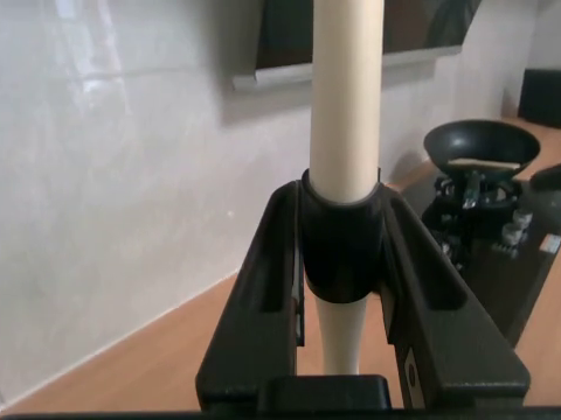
Operator: What's the depth of the point at 473,362 in this frame (centimetres)? Number only.
Robot: 6.2
Operator: What depth does the camera see the frying pan at 482,142 at (centimetres)? Number only.
Robot: 102.7
Operator: What's the 3D distance the point at 37,168 to the frying pan at 482,142 (centimetres)? Number only.
Robot: 102.4
Operator: Please tell me the depth of the point at 442,132 as seen from the camera. Answer in centimetres. Number only.
Robot: 104.9
